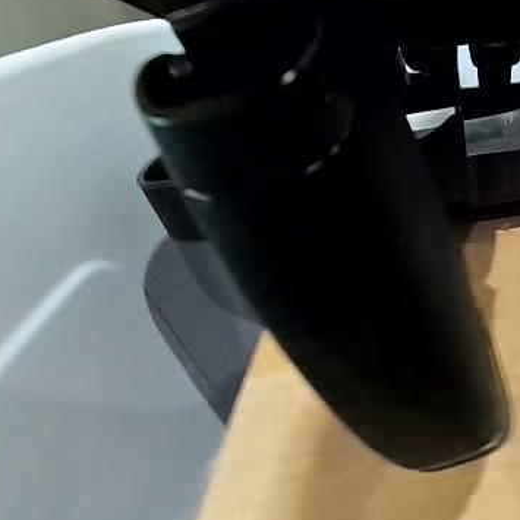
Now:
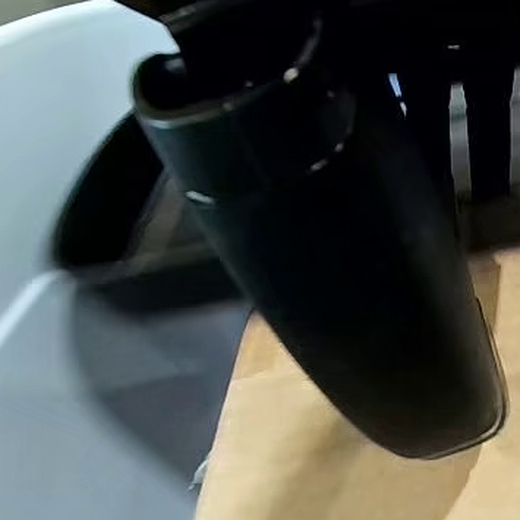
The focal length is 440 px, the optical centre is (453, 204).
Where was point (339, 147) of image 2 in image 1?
on the gripper
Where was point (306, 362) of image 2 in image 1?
on the gripper
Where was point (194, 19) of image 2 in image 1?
on the gripper
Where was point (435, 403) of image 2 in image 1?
on the gripper
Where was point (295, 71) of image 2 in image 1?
on the gripper
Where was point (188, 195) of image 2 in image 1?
on the gripper
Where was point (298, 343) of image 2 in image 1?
on the gripper
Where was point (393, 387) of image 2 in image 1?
on the gripper
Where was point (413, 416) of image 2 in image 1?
on the gripper
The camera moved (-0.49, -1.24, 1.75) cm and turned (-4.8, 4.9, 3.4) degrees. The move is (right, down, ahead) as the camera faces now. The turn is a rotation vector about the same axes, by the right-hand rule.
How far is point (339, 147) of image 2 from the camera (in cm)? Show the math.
Match in image 1: it moves with the camera, so can't triangulate
Estimated depth ≈ 5.1 cm
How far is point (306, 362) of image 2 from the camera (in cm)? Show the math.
Match in image 1: it moves with the camera, so can't triangulate
Estimated depth ≈ 6.6 cm
